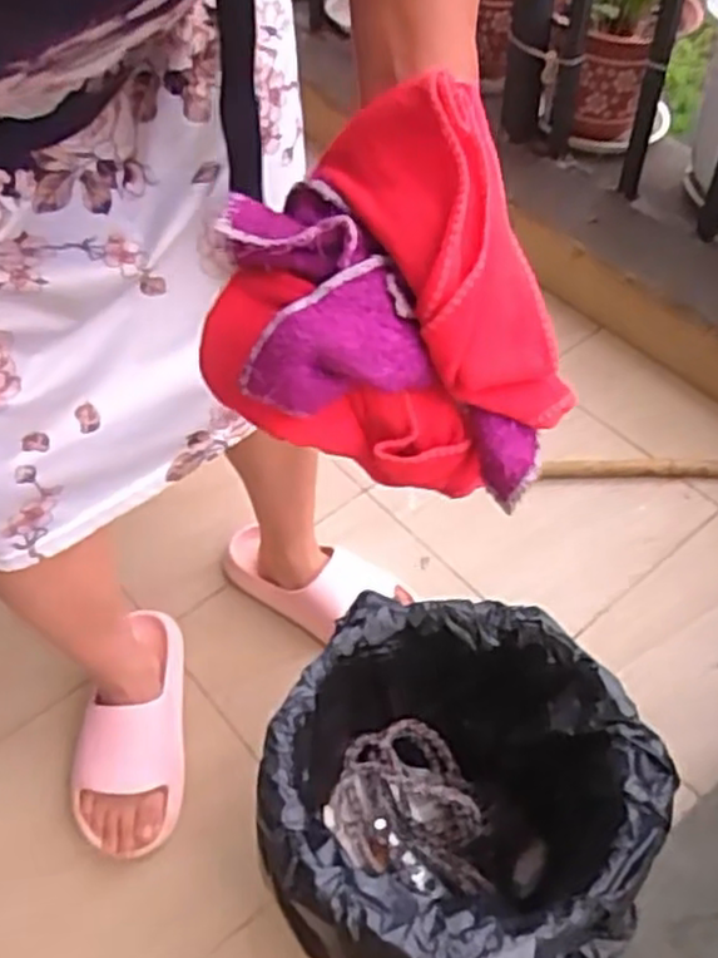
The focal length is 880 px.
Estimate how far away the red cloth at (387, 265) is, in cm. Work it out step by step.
Edges: (443, 72), (443, 494)
Physical size ≈ 19.3 cm
Size in pixels = 494 - 72 = 422 px
Distance from the camera = focal length * physical size / size in pixels = 880 * 19.3 / 422 = 40.2 cm
